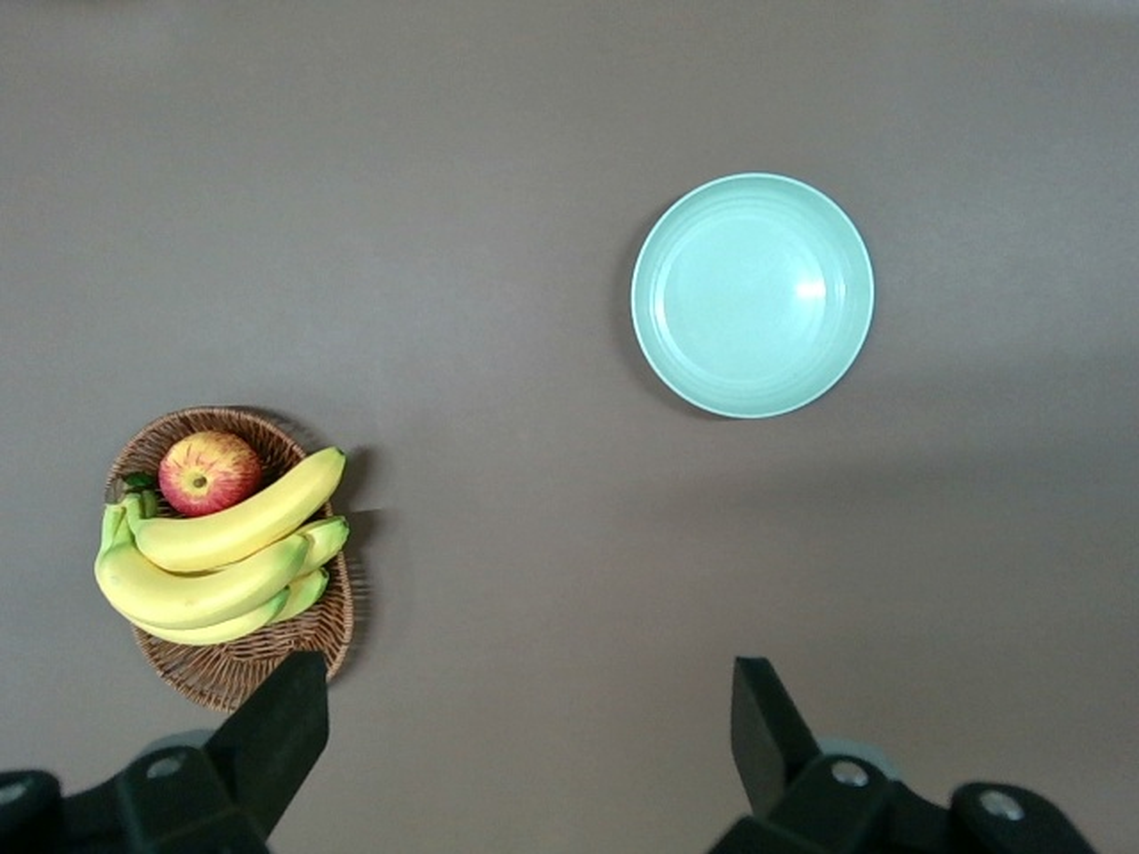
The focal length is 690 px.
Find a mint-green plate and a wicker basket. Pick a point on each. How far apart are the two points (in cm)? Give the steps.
Mint-green plate: at (751, 296), depth ≈ 58.4 cm
Wicker basket: at (232, 669), depth ≈ 62.9 cm
Gap across the image ≈ 57.2 cm
Depth gap = 62.9 - 58.4 = 4.5 cm
Straight-line distance = sqrt(gap across the image^2 + depth gap^2) = sqrt(57.2^2 + 4.5^2) = 57.4 cm
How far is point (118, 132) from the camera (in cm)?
58.7
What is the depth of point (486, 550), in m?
0.62
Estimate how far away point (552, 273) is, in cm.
59.1
